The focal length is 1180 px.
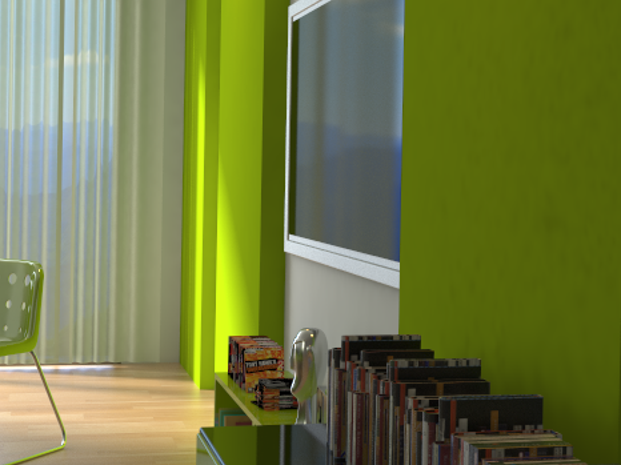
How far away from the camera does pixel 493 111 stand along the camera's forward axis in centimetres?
228

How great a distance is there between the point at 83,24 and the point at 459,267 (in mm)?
4744

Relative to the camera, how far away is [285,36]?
15.1 ft

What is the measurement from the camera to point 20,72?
6.68 m

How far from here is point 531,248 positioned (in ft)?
6.93

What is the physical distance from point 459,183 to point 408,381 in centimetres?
59

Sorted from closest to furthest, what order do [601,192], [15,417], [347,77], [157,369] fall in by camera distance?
[601,192], [347,77], [15,417], [157,369]

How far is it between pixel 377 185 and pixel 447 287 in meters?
0.80

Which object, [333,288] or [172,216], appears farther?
[172,216]

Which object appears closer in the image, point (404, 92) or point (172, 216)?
point (404, 92)

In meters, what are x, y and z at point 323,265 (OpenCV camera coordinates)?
(0.04, 0.11, 4.05)

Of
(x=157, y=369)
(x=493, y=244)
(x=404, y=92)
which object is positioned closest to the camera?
(x=493, y=244)

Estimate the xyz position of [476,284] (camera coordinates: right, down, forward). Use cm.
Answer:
(33, 10, 237)

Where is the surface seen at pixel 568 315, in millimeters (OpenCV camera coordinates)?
(427, 136, 1967)

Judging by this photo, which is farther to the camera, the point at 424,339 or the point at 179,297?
the point at 179,297

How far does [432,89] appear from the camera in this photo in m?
2.63

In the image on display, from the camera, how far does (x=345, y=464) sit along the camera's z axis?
2302 millimetres

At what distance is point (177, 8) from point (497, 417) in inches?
218

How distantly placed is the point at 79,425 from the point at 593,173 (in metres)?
3.84

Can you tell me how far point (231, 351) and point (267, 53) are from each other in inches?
45.5

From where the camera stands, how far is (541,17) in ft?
6.78

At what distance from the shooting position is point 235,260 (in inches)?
204

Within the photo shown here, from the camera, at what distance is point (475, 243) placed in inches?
93.7
